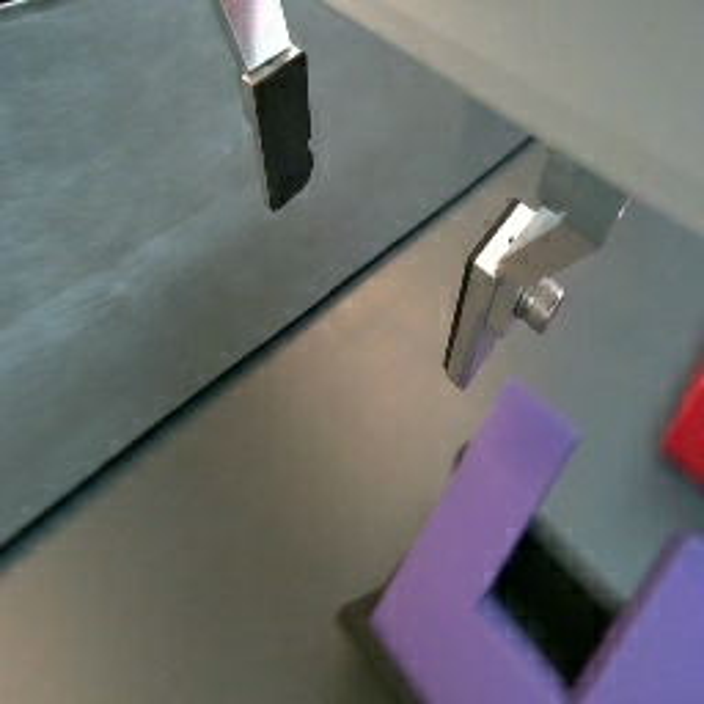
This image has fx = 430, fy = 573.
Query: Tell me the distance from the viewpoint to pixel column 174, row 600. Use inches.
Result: 8.6 inches
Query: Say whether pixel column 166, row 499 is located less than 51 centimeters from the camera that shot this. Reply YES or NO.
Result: YES
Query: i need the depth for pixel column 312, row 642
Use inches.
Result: 8.3 inches
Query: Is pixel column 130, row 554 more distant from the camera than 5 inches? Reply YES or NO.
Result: YES
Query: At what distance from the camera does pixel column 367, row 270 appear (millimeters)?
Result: 359 millimeters
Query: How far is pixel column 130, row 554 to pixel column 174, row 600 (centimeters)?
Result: 3.4 centimeters
